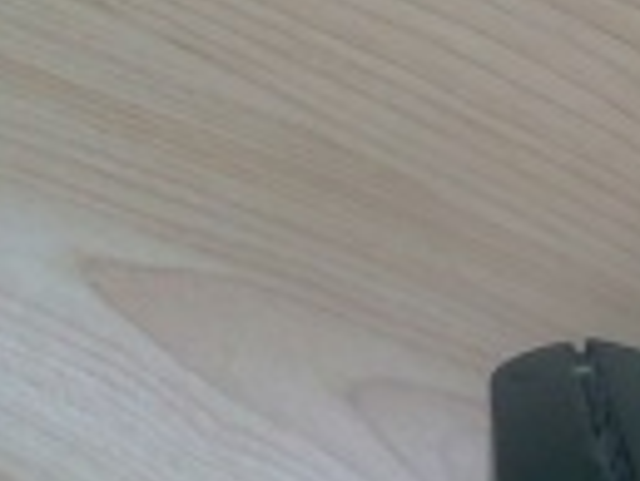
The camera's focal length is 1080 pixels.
Could you work out the distance between the surface at x=434, y=255 and the surface at x=582, y=468? Round it.
roughly 13 centimeters

how far is it the surface at x=573, y=66 to the surface at x=434, y=205
Round it.
roughly 5 centimeters

Is the surface at x=478, y=166 farther from the camera than the surface at x=582, y=468, or is it the other way around?
the surface at x=478, y=166

What depth would a depth sensor at the camera report for the surface at x=359, y=319? Round it.
roughly 21 centimeters

please estimate depth for the surface at x=573, y=66
Round it.
roughly 24 centimeters

Looking at this photo, what's the depth of the surface at x=434, y=255? Round it.
roughly 21 centimeters

Please tell me the depth of the surface at x=389, y=364 as seen from the camera. Round it.
roughly 20 centimeters

